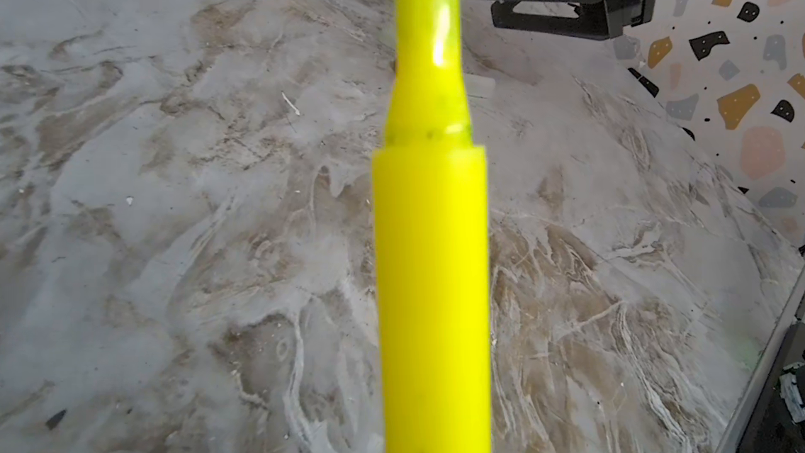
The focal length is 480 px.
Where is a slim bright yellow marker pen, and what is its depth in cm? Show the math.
Position in the image: (426, 166)
Edge pixels: (376, 267), (487, 264)
Size in pixels = √((487 − 376)² + (267 − 264)²) = 111 px
Physical size ≈ 1.3 cm
Depth = focal length × physical size ÷ size in pixels = 480 × 1.3 ÷ 111 = 5.6 cm
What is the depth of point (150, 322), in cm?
18.9
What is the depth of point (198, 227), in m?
0.220
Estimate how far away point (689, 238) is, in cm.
44.4
